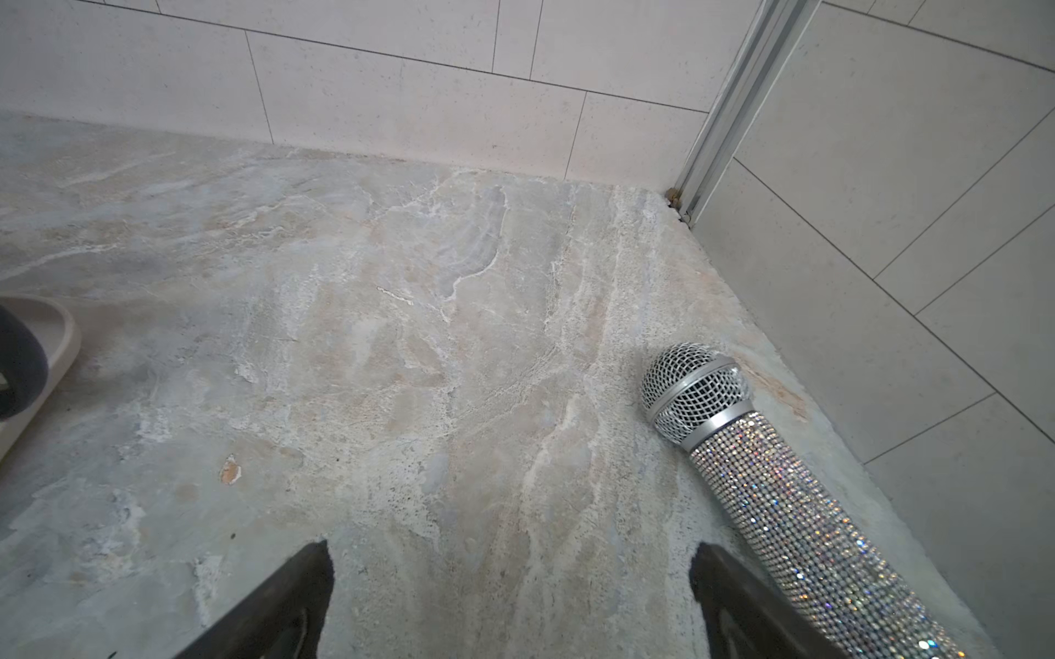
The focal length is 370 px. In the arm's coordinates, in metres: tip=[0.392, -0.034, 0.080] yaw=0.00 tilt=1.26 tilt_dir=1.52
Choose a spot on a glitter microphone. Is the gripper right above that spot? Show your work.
Glitter microphone: pixel (829, 570)
Where the gripper would land: (485, 622)
Error right in the image ≈ 0.131 m
Error up in the image ≈ 0.014 m
Image right, in the arm's axes = (cos(yaw), sin(yaw)) = (cos(0.00), sin(0.00)) = (1.000, 0.000)
Image up, in the arm's axes = (-sin(yaw), cos(yaw)) = (0.000, 1.000)
Move = error right × image right + error up × image up = 0.131 × (1.000, 0.000) + 0.014 × (0.000, 1.000) = (0.131, 0.014) m
New position = tip + move = (0.392, -0.034) + (0.131, 0.014) = (0.523, -0.020) m
Length of the move = √(0.131² + 0.014²) = 0.132 m
Lined up (within 0.02 m)? 0.132 ≥ 0.02, so no
